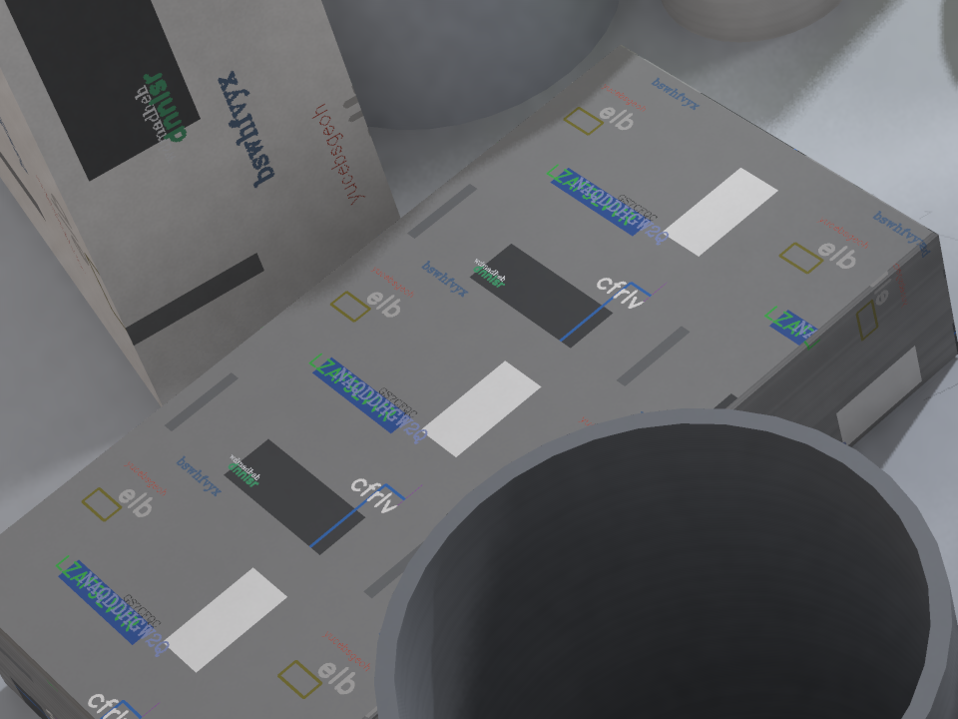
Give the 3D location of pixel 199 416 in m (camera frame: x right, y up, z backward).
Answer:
(-0.055, -0.011, -0.589)

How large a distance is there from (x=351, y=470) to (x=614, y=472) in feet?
0.376

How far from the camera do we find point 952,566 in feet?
1.863

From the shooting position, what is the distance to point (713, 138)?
1.990 ft

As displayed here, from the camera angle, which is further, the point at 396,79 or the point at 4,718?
the point at 396,79

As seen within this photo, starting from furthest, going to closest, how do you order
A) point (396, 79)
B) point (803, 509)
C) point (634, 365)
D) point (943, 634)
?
point (396, 79) → point (634, 365) → point (803, 509) → point (943, 634)

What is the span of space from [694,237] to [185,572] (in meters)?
0.119

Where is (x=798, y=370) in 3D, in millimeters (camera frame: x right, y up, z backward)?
(60, -2, -567)

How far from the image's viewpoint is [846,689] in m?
0.498

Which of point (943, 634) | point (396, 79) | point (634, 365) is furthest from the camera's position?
point (396, 79)

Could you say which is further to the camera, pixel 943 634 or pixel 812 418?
pixel 812 418

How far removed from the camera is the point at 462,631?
46.5 cm

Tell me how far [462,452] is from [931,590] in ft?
0.515

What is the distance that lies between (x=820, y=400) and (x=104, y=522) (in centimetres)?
13.9

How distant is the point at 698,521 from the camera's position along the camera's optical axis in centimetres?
47.5

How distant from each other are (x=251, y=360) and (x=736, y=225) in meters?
0.099

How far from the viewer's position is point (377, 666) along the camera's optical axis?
44.0 cm

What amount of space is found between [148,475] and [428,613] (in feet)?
0.463

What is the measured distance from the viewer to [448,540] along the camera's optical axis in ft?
1.488

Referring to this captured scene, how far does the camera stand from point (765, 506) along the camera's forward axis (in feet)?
1.533

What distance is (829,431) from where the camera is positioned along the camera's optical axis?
584 millimetres

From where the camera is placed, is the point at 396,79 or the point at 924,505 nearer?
the point at 924,505

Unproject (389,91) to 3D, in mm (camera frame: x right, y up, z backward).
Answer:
(-20, 60, -675)
